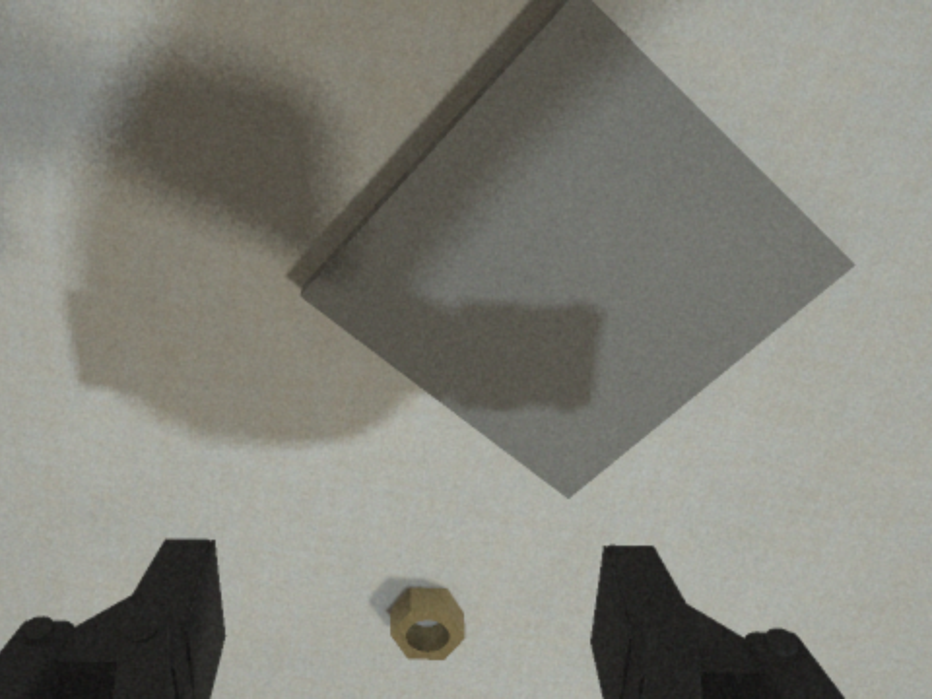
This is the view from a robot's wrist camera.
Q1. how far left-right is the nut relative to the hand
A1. 0.006 m to the right

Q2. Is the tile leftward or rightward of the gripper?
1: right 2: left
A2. 1

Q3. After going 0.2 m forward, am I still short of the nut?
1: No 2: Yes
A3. 1

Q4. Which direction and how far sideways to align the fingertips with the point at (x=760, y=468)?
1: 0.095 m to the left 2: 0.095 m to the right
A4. 2

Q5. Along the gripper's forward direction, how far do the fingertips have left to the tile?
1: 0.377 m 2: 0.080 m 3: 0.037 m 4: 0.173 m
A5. 2

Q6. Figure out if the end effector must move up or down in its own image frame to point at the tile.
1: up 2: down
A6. 1

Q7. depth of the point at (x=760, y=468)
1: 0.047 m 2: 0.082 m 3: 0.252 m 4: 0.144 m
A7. 3

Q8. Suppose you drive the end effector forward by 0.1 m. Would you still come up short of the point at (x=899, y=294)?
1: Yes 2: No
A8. 2

